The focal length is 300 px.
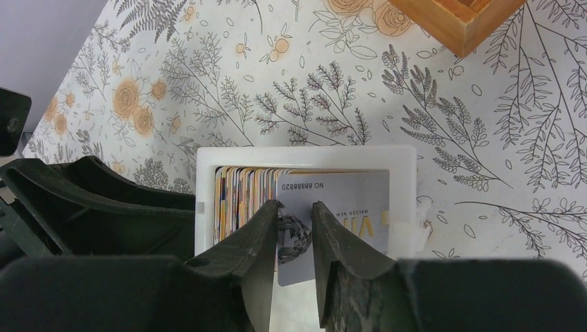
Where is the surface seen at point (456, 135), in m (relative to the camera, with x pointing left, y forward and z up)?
(-0.098, 0.182, 0.021)

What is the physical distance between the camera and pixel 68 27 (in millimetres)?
379

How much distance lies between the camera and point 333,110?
219mm

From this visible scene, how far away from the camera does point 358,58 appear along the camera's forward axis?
0.21 m

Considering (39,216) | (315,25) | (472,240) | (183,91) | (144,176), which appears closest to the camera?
(39,216)

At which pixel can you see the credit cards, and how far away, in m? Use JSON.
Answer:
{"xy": [242, 190], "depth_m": 0.160}

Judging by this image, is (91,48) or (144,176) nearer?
(144,176)

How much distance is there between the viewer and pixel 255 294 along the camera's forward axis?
0.07 metres

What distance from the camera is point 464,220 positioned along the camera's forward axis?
180 millimetres

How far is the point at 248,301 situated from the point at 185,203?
0.672 ft

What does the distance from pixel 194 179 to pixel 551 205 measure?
0.26m

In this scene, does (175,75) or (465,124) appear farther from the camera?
(175,75)

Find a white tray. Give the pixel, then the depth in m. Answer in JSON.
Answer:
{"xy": [304, 155], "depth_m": 0.152}

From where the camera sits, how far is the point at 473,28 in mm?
146

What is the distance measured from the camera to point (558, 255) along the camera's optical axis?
0.16m

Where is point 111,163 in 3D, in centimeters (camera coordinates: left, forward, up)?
(21.4, 34.4, 0.7)

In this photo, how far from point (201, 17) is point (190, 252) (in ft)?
0.71

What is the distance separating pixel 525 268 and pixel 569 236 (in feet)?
0.57

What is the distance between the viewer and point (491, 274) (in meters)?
0.03
